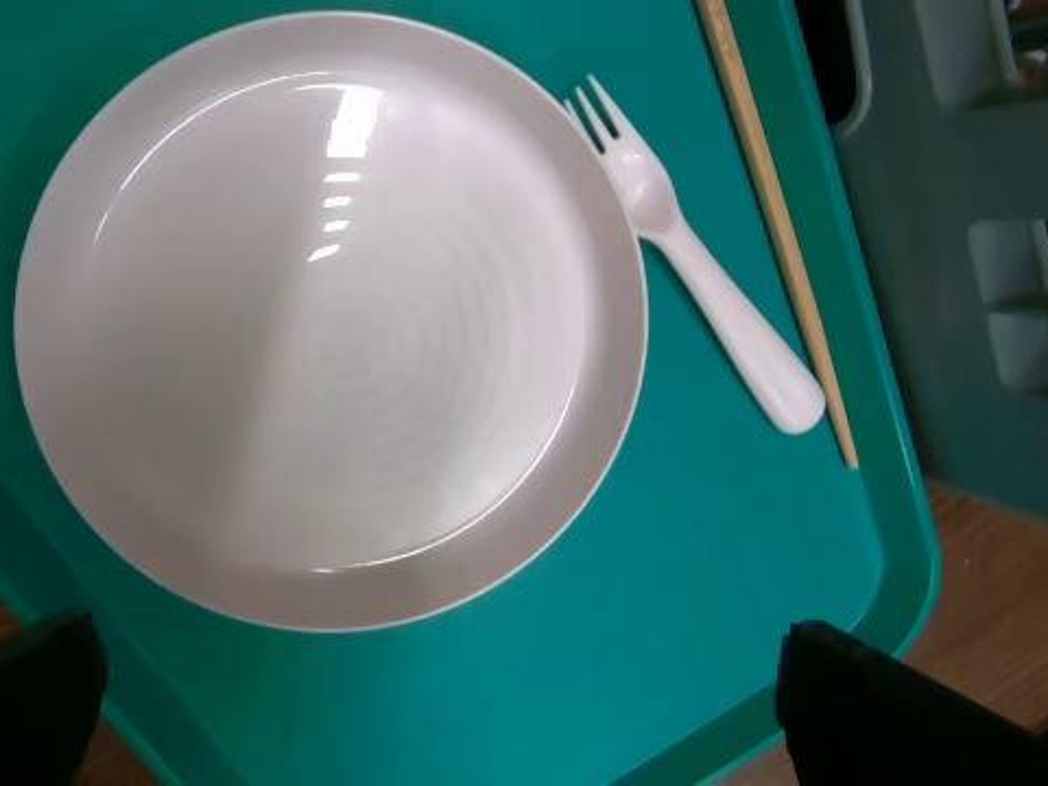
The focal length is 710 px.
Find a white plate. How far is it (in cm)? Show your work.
Pixel: (332, 304)
Edge pixels: (16, 320), (645, 320)
Size in the image = 645 − 16 = 629 px
Physical size ≈ 18.3 cm
Depth = focal length × physical size / size in the image = 710 × 18.3 / 629 = 20.7 cm
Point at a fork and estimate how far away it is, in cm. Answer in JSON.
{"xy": [778, 378], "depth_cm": 26.1}
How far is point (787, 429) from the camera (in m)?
0.271
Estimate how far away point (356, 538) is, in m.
0.244
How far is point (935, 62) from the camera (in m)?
0.193
